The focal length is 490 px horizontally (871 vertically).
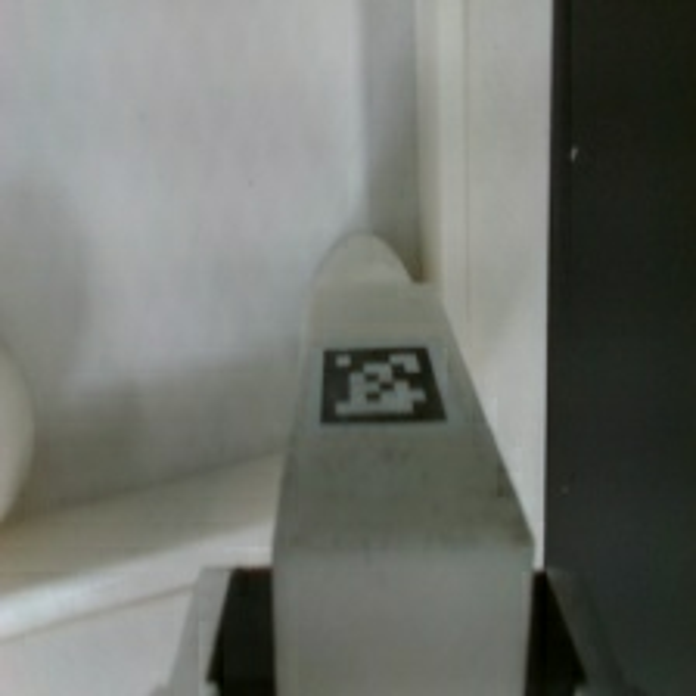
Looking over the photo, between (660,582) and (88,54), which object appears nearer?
(88,54)

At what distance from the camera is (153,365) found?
5.75 inches

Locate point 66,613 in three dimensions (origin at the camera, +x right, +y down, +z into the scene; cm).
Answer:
(-7.4, 3.9, 12.7)

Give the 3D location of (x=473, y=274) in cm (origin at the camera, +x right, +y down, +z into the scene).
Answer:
(3.0, -1.0, 12.4)

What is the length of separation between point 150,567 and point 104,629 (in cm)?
1.6

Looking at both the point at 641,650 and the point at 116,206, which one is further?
the point at 641,650

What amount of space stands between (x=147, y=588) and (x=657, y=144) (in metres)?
0.166

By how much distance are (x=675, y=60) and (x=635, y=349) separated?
0.052m

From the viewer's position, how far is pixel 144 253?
141mm

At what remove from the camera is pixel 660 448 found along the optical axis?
0.170m

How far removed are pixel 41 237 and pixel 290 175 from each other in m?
0.070

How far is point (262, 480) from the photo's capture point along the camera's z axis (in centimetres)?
14.5

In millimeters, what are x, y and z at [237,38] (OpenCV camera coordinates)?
(-31, -46, 134)

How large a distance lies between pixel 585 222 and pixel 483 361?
53mm

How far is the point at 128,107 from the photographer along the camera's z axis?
13.4 centimetres

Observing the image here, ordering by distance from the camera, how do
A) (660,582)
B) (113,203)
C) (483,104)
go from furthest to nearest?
(660,582), (113,203), (483,104)

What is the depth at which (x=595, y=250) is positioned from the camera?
0.156 metres

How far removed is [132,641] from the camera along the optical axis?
130 millimetres

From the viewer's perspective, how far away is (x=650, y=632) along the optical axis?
0.182m

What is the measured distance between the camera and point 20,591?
12.8 centimetres

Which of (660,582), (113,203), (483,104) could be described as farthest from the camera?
(660,582)

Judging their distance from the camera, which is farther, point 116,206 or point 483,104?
point 116,206
